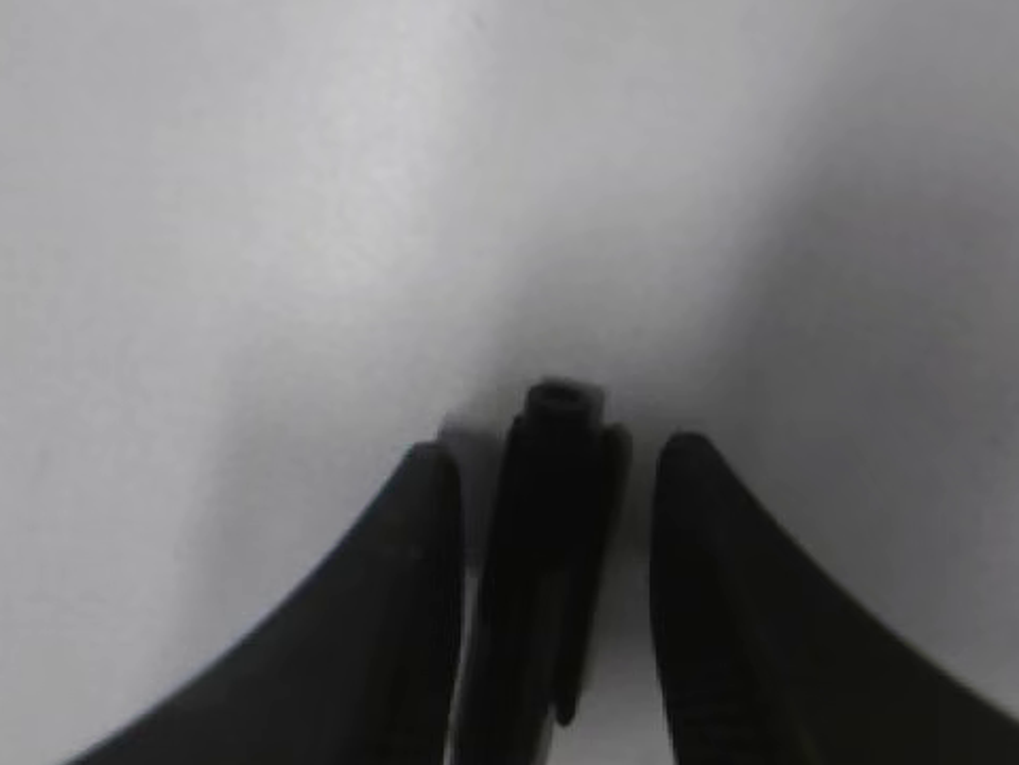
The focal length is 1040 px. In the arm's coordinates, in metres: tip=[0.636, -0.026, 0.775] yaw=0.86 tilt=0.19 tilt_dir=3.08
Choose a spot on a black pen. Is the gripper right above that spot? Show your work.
Black pen: pixel (561, 472)
Where the gripper would land: (558, 519)
Error right in the picture: about 0.001 m
Error up in the picture: about 0.008 m
Picture right, in the arm's axes = (cos(yaw), sin(yaw)) = (cos(0.86), sin(0.86)) = (0.652, 0.758)
Picture up, in the arm's axes = (-sin(yaw), cos(yaw)) = (-0.758, 0.652)
Move = error right * picture right + error up * picture up = 0.001 * (0.652, 0.758) + 0.008 * (-0.758, 0.652) = (-0.005, 0.006) m
Goal = tip + move = (0.636, -0.026) + (-0.005, 0.006) = (0.631, -0.020) m
Length of the move = sqrt((-0.005)^2 + 0.006^2) = 0.008 m
Lined up (within 0.02 m)? 0.008 < 0.02, so yes
